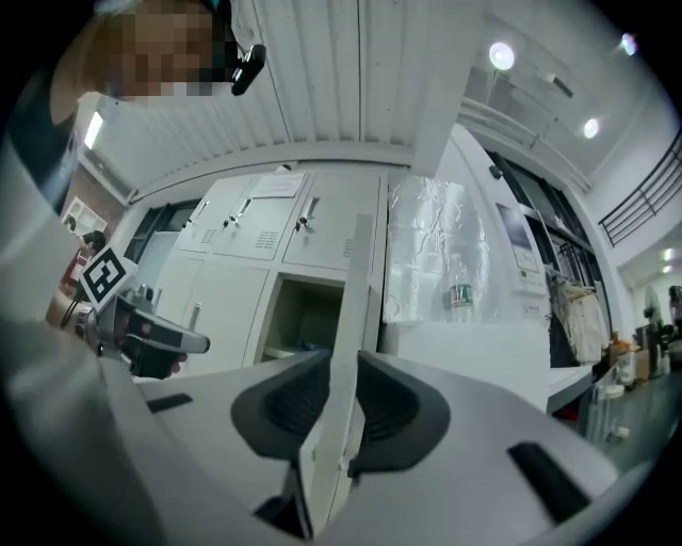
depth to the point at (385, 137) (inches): 48.9
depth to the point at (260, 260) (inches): 18.1
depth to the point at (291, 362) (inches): 3.2
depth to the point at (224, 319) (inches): 15.4
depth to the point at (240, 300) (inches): 16.3
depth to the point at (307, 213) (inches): 20.6
